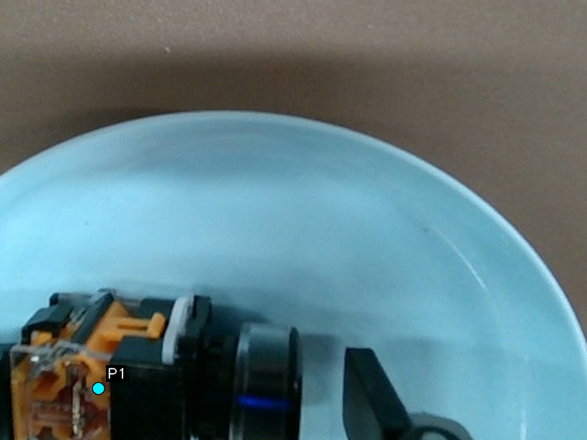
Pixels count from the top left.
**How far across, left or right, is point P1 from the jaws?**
2cm left

